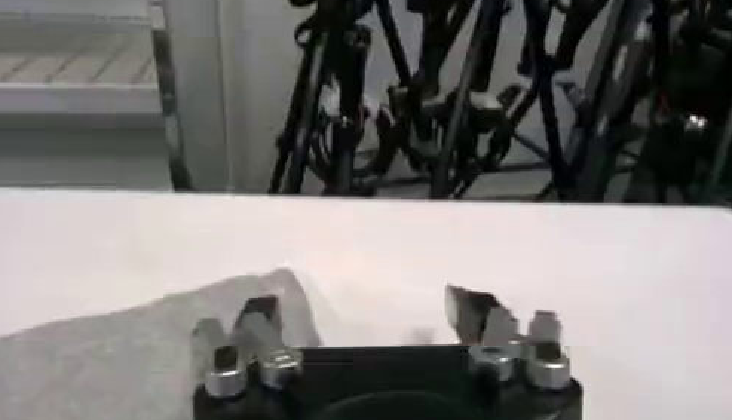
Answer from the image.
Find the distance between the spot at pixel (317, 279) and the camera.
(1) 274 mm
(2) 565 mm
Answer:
1
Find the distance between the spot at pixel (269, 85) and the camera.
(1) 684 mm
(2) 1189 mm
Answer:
2
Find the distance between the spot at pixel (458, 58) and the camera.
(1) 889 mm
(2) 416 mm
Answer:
1
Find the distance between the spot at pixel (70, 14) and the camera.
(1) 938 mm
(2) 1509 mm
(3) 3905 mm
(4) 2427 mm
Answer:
1
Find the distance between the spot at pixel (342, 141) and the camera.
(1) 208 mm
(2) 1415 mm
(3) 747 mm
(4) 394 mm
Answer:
3
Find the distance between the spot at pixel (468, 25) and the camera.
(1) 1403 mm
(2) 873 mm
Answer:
2
